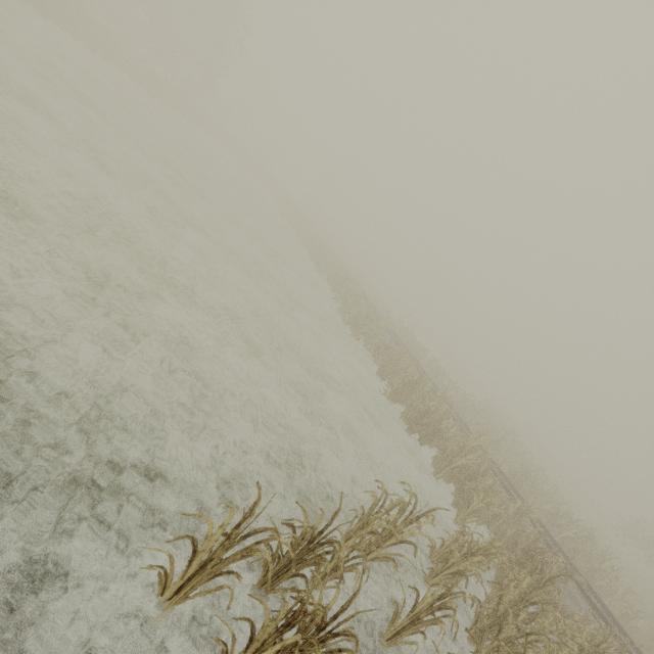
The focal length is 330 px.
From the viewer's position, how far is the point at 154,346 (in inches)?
246

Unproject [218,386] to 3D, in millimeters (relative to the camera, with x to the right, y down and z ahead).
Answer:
(-2227, 1223, 6691)

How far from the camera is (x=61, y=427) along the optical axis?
12.8ft

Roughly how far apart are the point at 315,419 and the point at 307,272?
17.3 m

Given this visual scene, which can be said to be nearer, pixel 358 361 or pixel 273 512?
pixel 273 512

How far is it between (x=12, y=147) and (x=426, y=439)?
14904 millimetres

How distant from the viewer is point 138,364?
18.3ft

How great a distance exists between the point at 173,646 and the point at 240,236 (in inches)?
673

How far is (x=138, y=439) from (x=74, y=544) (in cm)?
145

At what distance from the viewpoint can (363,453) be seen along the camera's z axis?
29.6 feet

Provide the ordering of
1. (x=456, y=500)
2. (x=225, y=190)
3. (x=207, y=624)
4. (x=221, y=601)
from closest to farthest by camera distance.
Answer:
(x=207, y=624) → (x=221, y=601) → (x=456, y=500) → (x=225, y=190)

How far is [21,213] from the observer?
6.46 metres

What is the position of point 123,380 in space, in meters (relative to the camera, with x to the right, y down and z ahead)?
(-3.17, 0.83, 5.09)

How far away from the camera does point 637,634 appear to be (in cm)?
1422

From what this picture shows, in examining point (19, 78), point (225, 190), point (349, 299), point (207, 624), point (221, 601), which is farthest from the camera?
point (225, 190)

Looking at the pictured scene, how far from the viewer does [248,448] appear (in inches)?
233

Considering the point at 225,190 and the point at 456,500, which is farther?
the point at 225,190

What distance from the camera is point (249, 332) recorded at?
9742mm

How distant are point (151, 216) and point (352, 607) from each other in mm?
11864

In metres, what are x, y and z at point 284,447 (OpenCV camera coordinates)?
(-0.87, 2.47, 6.72)

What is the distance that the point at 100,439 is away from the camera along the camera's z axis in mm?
4125
